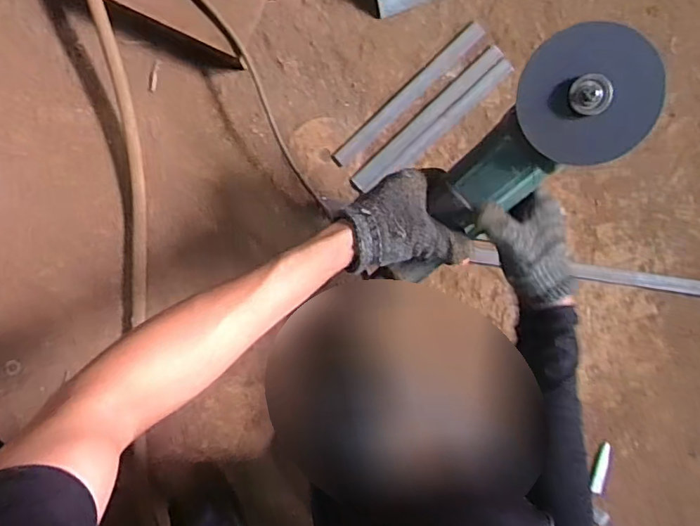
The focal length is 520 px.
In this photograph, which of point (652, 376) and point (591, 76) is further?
point (652, 376)

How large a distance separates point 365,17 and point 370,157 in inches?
6.85

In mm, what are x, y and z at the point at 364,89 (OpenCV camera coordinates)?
(18, -220, 665)

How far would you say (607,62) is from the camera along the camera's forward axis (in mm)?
389

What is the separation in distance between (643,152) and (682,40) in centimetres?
14.3

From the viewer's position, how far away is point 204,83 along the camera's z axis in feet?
2.166

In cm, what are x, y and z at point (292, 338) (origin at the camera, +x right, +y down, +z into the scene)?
(-7.4, 9.8, 68.0)

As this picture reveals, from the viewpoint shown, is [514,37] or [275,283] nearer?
[275,283]

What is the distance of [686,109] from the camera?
0.695 metres

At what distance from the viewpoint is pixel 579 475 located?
50.7cm

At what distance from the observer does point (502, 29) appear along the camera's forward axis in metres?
0.667

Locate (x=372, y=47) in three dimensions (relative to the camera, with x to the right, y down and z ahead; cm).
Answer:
(2.8, -27.3, 66.3)

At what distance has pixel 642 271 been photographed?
0.719 metres

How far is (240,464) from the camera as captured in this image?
68.9 centimetres

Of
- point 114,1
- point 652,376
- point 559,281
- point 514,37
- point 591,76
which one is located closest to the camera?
point 591,76

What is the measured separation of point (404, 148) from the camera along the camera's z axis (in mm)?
674

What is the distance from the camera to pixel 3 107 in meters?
0.654

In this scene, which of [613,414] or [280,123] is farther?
[613,414]

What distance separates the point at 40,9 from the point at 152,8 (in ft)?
0.524

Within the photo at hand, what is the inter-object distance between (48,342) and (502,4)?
72.4cm

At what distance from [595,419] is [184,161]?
0.660 m

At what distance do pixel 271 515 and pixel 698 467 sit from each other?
0.599 metres

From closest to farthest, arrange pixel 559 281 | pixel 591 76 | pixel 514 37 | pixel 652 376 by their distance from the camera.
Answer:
pixel 591 76, pixel 559 281, pixel 514 37, pixel 652 376
